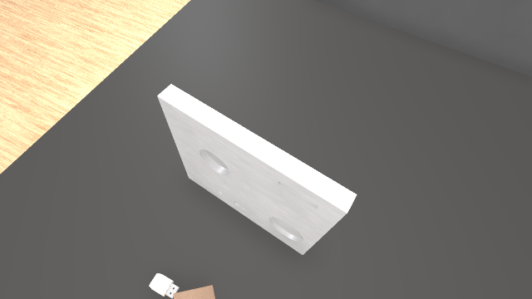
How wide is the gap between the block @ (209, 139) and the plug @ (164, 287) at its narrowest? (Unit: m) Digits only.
0.130
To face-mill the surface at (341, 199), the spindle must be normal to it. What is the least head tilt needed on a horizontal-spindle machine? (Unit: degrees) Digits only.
90
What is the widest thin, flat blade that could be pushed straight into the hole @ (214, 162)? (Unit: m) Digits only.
0.046
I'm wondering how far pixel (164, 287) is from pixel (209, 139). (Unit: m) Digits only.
0.224
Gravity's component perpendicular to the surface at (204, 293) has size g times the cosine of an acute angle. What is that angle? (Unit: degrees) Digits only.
43
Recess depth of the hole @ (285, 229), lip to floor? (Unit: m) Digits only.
0.006
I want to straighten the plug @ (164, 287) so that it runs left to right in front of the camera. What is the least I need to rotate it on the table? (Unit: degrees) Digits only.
27
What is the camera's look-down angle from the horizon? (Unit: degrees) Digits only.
60
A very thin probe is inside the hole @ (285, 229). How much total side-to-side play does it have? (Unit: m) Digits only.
0.054
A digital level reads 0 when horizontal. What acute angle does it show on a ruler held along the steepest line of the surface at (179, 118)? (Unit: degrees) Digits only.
90
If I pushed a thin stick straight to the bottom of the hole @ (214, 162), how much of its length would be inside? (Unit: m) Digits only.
0.010
